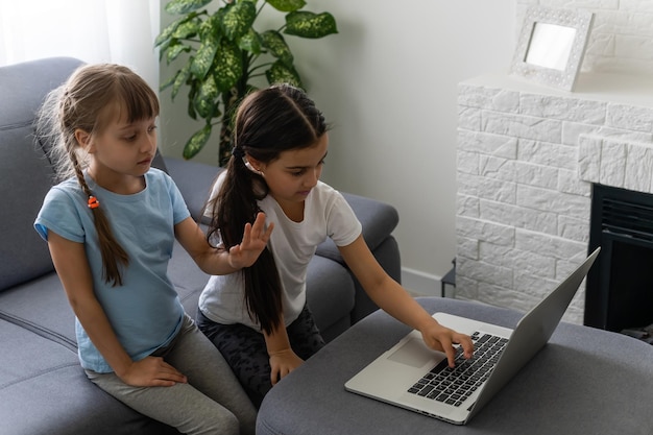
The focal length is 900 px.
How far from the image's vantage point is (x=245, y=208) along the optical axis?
5.82 ft

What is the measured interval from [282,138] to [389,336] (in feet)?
1.49

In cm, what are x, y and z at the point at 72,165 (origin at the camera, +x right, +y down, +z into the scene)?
(-48, -10, 170)

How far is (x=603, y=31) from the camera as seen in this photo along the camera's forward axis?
254 cm

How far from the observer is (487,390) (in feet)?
4.92

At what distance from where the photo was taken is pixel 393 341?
1.79m

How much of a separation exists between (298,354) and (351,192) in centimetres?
143

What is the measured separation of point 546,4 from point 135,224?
56.8 inches

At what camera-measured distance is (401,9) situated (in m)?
2.91

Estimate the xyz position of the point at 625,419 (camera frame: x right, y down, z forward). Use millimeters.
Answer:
(501, 339, 1512)

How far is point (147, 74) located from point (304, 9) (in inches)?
24.0

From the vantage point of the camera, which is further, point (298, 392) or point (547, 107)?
point (547, 107)

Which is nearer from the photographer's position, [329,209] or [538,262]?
[329,209]

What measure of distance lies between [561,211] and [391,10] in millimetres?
891

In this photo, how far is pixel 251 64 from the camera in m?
3.23

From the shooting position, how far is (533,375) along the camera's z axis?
164 cm

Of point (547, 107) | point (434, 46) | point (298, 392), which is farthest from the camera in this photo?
point (434, 46)

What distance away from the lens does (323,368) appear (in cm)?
169

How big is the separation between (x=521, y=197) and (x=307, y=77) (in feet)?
3.28

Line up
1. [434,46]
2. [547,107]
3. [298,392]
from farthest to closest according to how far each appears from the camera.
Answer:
[434,46]
[547,107]
[298,392]

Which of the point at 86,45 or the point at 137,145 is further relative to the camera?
the point at 86,45

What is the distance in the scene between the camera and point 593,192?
245cm

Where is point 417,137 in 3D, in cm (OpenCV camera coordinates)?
(31, -27, 302)
